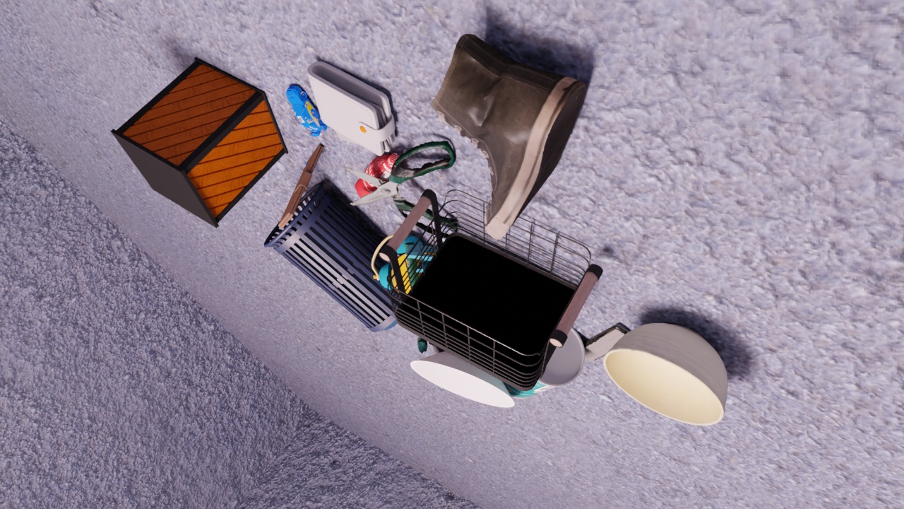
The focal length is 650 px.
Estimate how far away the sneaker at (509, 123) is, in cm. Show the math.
Edges: (560, 75), (490, 236)
Actual size parallel to the image plane ≈ 17.6 cm
Apparent size = √((560 - 490)² + (236 - 75)²) = 176 px
Depth = focal length × actual size / apparent size = 650 × 17.6 / 176 = 65.0 cm
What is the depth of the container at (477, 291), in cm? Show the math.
Edges: (383, 245), (567, 337)
Actual size parallel to the image plane ≈ 25.6 cm
Apparent size = √((567 - 383)² + (337 - 245)²) = 206 px
Depth = focal length × actual size / apparent size = 650 × 25.6 / 206 = 80.8 cm
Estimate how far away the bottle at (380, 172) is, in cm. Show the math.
Edges: (392, 152), (360, 197)
Actual size parallel to the image plane ≈ 7.6 cm
Apparent size = √((392 - 360)² + (197 - 152)²) = 55 px
Depth = focal length × actual size / apparent size = 650 × 7.6 / 55 = 89.8 cm
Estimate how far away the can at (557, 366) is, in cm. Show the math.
Edges: (513, 396), (581, 337)
Actual size parallel to the image plane ≈ 14.0 cm
Apparent size = √((581 - 513)² + (396 - 337)²) = 90 px
Depth = focal length × actual size / apparent size = 650 × 14.0 / 90 = 101.1 cm
